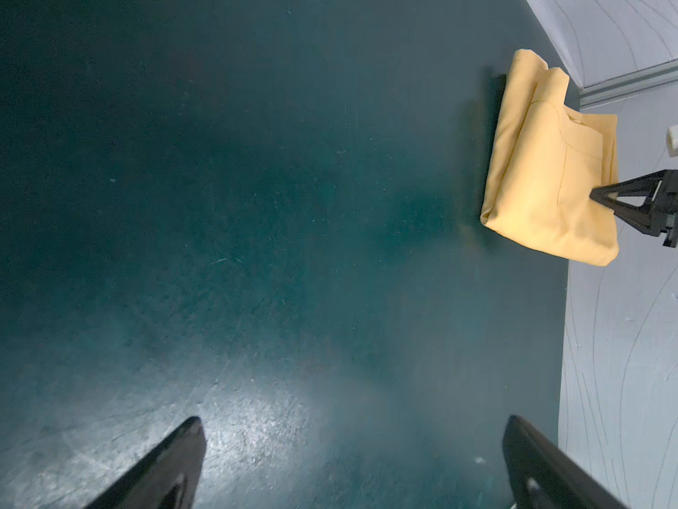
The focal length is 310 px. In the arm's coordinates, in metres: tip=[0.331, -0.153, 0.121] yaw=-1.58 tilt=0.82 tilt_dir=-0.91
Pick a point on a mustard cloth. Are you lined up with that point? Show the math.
Mustard cloth: at (553, 156)
Going straight down, the gripper lands at: (224, 356)
Offset right in the image ~ 0.370 m
Offset up in the image ~ 0.173 m
Image right, in the arm's axes = (cos(yaw), sin(yaw)) = (cos(-1.58), sin(-1.58)) = (-0.009, -1.000)
Image up, in the arm's axes = (-sin(yaw), cos(yaw)) = (1.000, -0.009)
Move = offset right * image right + offset up * image up = 0.370 * (-0.009, -1.000) + 0.173 * (1.000, -0.009) = (0.170, -0.372) m
Goal = tip + move = (0.331, -0.153) + (0.170, -0.372) = (0.501, -0.525) m
Distance to move = sqrt(0.170**2 + (-0.372)**2) = 0.409 m
Lined up (within 0.02 m)? 0.409 >= 0.02, so no
